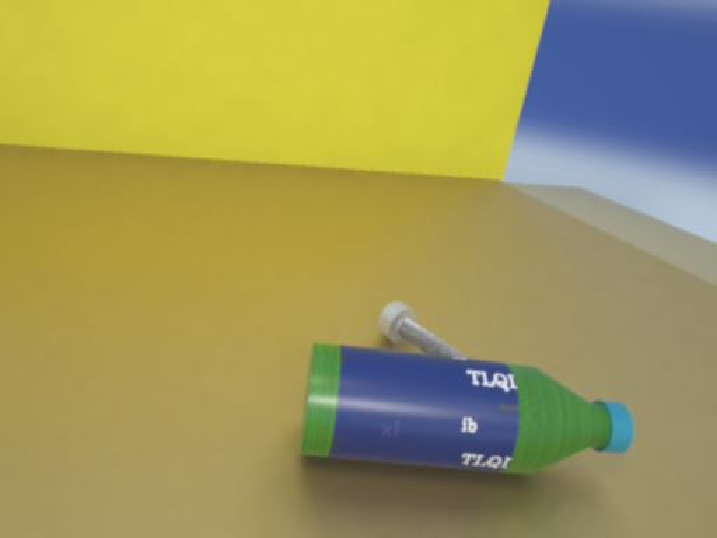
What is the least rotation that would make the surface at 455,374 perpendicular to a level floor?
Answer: Approx. 76°.
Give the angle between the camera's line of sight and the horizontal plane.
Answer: Approx. 23°.
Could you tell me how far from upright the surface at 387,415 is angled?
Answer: Approx. 27°.
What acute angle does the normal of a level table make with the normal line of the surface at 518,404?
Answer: Approx. 40°.
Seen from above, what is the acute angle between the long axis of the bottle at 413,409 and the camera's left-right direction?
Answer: Approx. 3°.
